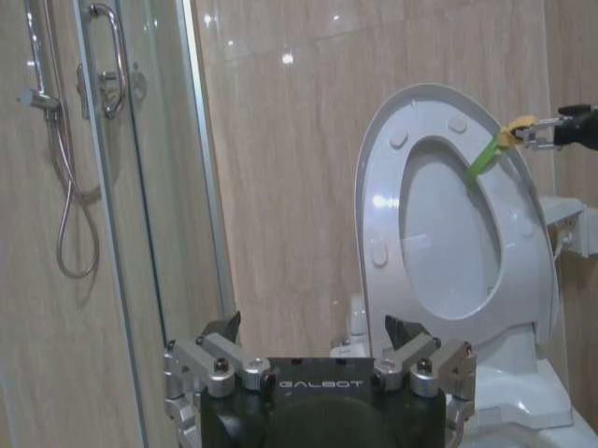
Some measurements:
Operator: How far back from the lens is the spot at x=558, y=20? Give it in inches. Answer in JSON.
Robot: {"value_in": 34.5}
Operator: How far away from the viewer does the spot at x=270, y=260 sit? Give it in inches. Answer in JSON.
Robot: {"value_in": 40.7}
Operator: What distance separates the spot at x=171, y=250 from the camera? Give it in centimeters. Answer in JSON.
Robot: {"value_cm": 79.4}
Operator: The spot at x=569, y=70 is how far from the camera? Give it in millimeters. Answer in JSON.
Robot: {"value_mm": 859}
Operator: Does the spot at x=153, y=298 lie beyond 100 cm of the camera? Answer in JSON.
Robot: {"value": false}
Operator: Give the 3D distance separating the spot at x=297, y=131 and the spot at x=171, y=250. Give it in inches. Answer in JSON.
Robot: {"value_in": 18.9}
